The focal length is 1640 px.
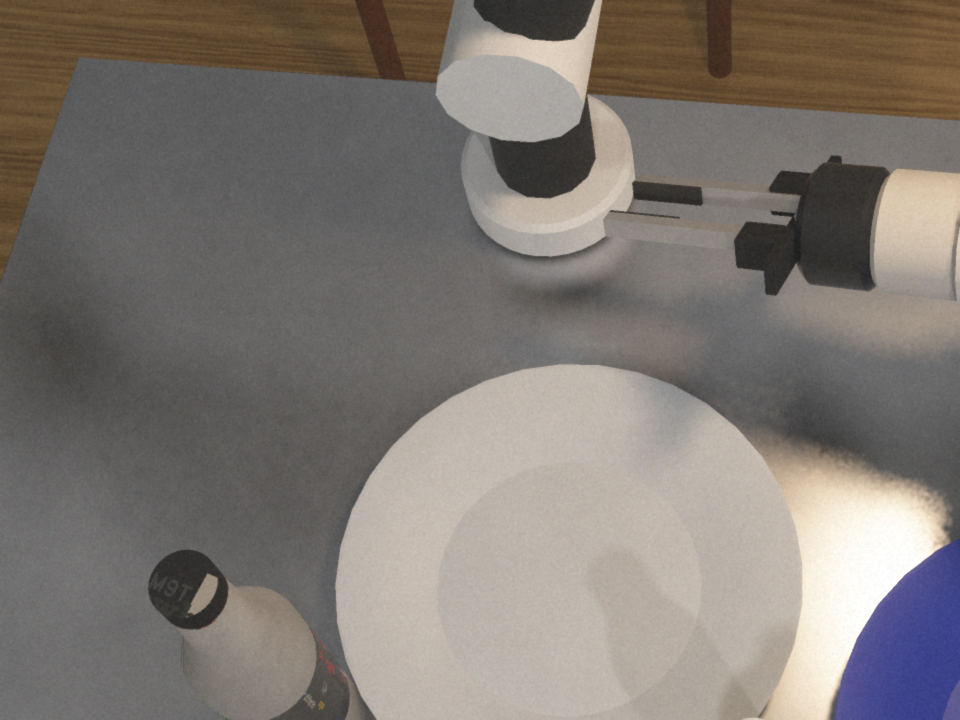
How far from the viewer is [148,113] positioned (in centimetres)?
108.9

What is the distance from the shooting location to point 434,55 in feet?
6.70

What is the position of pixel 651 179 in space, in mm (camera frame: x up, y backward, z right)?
(97, -878, 92)

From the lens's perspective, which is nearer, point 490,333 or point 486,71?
point 486,71

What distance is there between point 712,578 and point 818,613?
59 millimetres

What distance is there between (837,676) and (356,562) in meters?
0.27

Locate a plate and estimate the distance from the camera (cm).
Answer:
(570,558), 90.6 cm

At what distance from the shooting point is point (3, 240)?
79.19 inches

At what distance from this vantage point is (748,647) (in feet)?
2.82

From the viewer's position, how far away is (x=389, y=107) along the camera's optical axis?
3.488 feet

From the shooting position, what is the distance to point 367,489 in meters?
0.92

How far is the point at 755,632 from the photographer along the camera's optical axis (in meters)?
0.86

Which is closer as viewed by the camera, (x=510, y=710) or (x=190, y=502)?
(x=510, y=710)

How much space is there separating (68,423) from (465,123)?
31.0 centimetres

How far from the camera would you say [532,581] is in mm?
903

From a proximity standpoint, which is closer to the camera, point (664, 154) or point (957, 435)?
point (957, 435)

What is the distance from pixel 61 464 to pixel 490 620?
0.28m

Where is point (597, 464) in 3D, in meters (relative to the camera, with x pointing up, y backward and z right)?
(-0.059, -0.928, 0.066)
